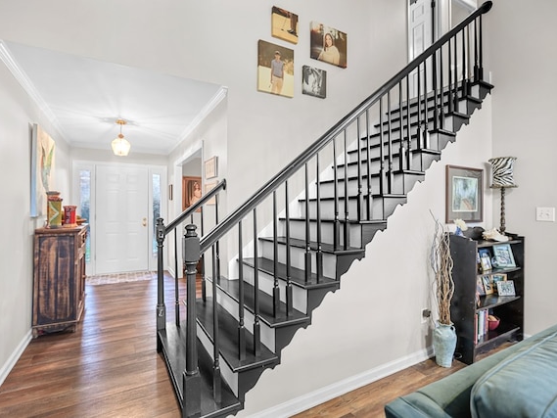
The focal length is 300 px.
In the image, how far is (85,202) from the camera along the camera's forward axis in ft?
17.1

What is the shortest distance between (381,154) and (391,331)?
1354 mm

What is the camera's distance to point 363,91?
10.9ft

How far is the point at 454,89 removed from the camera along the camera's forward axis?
8.95ft

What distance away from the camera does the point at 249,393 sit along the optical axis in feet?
5.61

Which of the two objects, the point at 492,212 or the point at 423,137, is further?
the point at 492,212

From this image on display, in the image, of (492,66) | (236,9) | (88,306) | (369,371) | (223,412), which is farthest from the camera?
(88,306)

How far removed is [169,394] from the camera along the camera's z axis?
198cm

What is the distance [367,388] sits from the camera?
2097 mm

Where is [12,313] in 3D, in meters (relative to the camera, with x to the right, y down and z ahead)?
(-2.11, 0.83, 2.34)

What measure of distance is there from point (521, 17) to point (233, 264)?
12.0 ft

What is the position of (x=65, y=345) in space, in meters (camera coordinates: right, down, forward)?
(-1.94, 1.24, 2.68)

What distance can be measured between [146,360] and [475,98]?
12.4 feet

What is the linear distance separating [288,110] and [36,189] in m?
2.56

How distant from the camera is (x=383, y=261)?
2.19m

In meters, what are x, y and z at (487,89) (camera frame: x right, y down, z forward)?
(2.14, -1.22, 3.02)

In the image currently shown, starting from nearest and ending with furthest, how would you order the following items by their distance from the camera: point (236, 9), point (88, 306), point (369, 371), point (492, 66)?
point (369, 371) < point (236, 9) < point (492, 66) < point (88, 306)

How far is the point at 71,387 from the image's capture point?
81.0 inches

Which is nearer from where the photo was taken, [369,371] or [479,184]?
[369,371]

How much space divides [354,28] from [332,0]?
0.38 metres

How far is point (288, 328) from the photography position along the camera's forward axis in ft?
5.74

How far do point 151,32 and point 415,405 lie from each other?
2.80 metres
